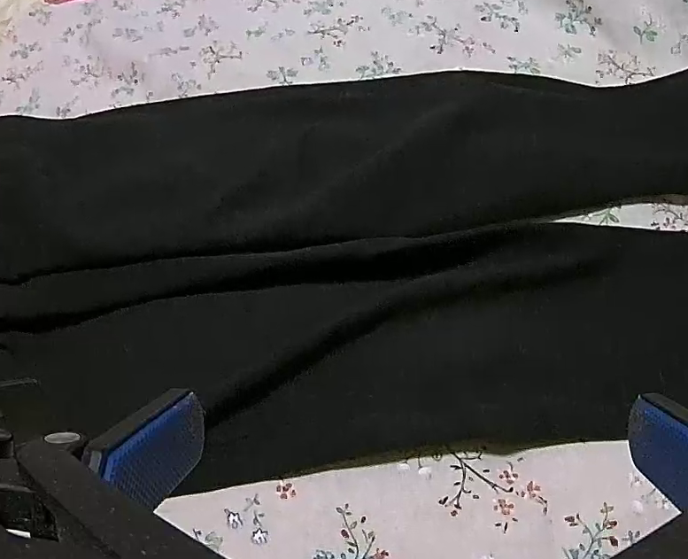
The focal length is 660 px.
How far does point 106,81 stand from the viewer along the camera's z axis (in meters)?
0.57

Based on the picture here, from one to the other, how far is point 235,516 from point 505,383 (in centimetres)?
16.0

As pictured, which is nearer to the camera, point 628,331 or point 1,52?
point 628,331

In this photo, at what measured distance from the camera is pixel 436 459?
0.33m

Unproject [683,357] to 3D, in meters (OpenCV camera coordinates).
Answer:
(0.189, 0.047, 0.333)

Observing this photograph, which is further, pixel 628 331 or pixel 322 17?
pixel 322 17

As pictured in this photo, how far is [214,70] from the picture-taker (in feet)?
1.79

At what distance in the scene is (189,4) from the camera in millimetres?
624

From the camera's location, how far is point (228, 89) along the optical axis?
52.6 centimetres

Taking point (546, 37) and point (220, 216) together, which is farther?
point (546, 37)

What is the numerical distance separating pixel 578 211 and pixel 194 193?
0.840 ft

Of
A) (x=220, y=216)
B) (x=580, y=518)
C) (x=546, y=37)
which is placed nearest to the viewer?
(x=580, y=518)

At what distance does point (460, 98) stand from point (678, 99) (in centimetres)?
16.7

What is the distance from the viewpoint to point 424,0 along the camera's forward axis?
571mm

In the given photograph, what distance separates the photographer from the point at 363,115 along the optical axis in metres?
0.46

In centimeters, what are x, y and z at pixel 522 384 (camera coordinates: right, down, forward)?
(9.4, 5.7, 33.8)

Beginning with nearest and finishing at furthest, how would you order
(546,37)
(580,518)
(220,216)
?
(580,518) < (220,216) < (546,37)

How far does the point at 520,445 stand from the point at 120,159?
334mm

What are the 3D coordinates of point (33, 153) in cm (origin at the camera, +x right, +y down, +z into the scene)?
(-24.2, -9.2, 46.0)

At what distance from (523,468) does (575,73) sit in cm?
34.0

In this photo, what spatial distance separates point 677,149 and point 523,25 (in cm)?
20.1

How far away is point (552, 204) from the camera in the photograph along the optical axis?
0.41 m

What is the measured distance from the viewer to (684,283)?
35.8 cm
